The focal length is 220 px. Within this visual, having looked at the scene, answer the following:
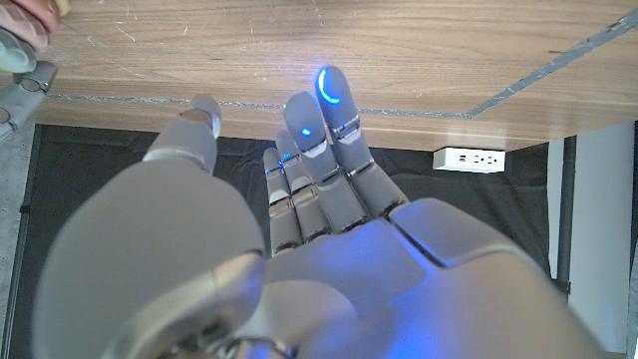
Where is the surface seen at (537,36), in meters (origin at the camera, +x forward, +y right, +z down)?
(0.182, 0.183, -0.111)

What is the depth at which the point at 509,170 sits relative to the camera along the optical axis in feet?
1.821

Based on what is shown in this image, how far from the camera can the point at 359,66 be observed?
0.247m

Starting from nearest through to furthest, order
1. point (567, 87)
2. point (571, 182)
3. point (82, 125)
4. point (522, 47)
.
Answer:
1. point (522, 47)
2. point (567, 87)
3. point (571, 182)
4. point (82, 125)

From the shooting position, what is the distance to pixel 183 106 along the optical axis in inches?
16.77

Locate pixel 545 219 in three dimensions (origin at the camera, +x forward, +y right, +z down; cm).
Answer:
(51.8, 53.8, 7.5)

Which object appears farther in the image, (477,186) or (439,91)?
(477,186)

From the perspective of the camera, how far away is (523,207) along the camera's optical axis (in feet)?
1.783

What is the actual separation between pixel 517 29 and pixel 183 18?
0.280m

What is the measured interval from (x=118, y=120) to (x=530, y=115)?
0.868 m

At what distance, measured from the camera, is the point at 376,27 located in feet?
0.620

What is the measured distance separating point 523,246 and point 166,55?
0.782m

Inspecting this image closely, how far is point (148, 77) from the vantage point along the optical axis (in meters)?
0.321

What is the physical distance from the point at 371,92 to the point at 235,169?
0.478m

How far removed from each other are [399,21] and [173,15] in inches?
7.66

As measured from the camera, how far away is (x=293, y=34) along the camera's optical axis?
0.679 ft

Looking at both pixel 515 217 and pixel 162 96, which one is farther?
pixel 515 217

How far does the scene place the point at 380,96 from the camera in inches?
12.36

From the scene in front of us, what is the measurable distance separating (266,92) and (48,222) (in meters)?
0.916

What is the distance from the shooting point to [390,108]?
348mm

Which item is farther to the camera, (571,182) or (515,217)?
(515,217)

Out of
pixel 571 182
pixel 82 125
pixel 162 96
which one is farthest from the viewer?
pixel 82 125

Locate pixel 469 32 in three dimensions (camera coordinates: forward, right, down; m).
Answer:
(0.185, 0.128, -0.116)
